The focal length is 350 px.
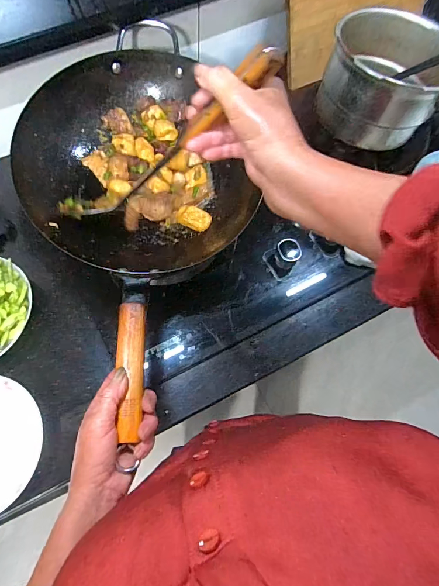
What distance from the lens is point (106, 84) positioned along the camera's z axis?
20.10 inches

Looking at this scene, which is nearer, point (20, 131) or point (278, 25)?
point (20, 131)

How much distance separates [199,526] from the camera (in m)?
0.19

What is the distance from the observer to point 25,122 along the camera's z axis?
0.45 m

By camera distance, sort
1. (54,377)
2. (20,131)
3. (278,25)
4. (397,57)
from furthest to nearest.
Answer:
(278,25)
(397,57)
(54,377)
(20,131)

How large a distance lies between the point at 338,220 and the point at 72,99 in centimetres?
44.1

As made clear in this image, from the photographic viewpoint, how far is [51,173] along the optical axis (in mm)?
487

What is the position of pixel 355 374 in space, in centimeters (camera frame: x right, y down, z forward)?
(46.0, 27.8, 123.0)

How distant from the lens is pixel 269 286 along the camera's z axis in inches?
22.35

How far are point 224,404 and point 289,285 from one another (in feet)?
2.55

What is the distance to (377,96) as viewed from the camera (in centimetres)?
51.5

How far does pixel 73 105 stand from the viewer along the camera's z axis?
496 mm

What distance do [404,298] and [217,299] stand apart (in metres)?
0.33

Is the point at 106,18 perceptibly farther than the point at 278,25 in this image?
No

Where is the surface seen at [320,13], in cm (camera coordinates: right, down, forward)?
(18.7, -52.3, 66.9)

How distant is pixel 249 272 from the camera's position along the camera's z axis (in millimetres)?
567

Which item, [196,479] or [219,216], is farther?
[219,216]

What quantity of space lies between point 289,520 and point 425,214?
0.616 feet

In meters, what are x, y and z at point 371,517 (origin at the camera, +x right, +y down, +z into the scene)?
(0.071, 0.105, 0.169)

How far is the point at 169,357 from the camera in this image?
51.9cm

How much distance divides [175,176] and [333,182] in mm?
325

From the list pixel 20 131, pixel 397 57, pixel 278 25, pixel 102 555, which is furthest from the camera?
pixel 278 25

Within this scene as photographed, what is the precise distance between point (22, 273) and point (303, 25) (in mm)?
670
